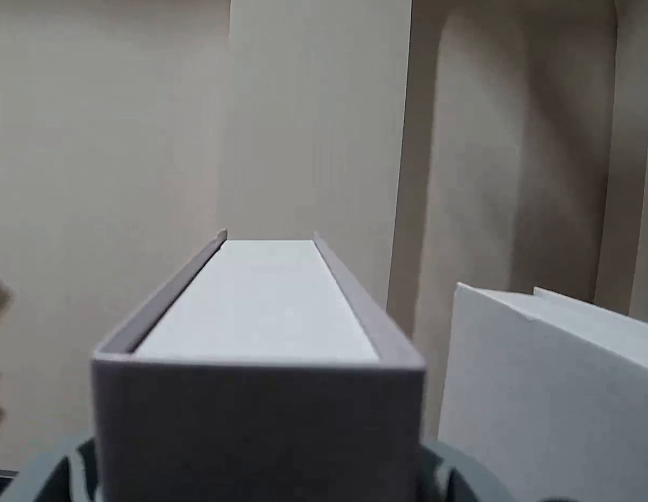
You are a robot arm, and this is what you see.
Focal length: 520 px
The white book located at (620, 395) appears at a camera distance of 0.4 ft.
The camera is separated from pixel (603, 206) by 5.9 ft.
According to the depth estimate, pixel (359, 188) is 4.8 ft from the camera.
